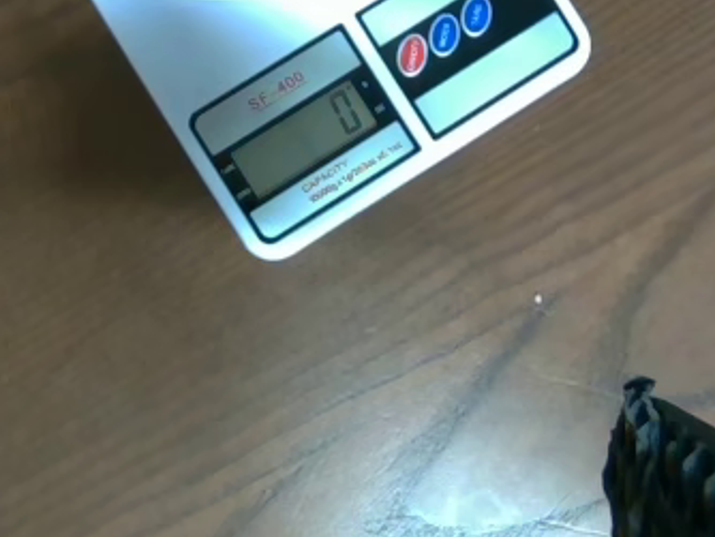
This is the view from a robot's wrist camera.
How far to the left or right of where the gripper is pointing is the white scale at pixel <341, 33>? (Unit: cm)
Right: 2.0 cm
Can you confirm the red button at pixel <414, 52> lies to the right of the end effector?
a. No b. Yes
b
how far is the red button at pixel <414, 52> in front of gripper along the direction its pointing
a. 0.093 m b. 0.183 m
b
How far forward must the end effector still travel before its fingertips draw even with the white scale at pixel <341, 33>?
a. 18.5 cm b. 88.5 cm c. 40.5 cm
a
